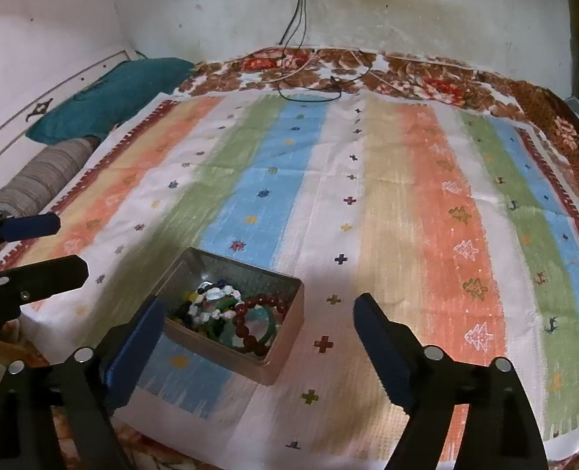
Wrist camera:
Tell me how far into the scene the teal pillow sits, measured from the camera. Use centimeters. No need to be exact. Not visible? Then just say "NOT_FOUND".
Answer: 72 centimeters from the camera.
Where in the image can you see a tin? Not visible? Then just say "NOT_FOUND".
Answer: (291, 325)
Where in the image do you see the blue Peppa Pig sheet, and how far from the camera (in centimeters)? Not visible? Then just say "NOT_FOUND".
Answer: NOT_FOUND
What distance separates the grey striped bolster from the camera, in centimeters? No need to be exact. Not visible? Then just say "NOT_FOUND".
Answer: Close to 49 centimeters.
